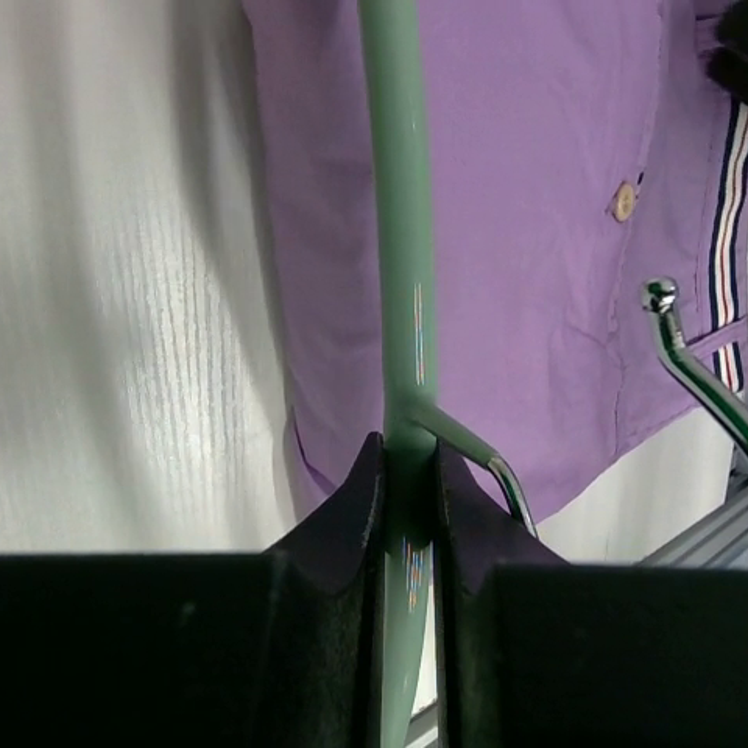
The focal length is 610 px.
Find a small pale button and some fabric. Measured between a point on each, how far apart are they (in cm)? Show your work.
Small pale button: at (625, 201), depth ~ 26.0 cm
Fabric: at (563, 102), depth ~ 20.8 cm
Difference across the image ~ 4.3 cm
Depth difference = 26.0 - 20.8 = 5.2 cm
Straight-line distance = sqrt(difference across the image**2 + depth difference**2) = sqrt(4.3**2 + 5.2**2) = 6.7 cm
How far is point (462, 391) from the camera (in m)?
0.217
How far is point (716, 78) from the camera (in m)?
0.274
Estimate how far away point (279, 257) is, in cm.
19.5
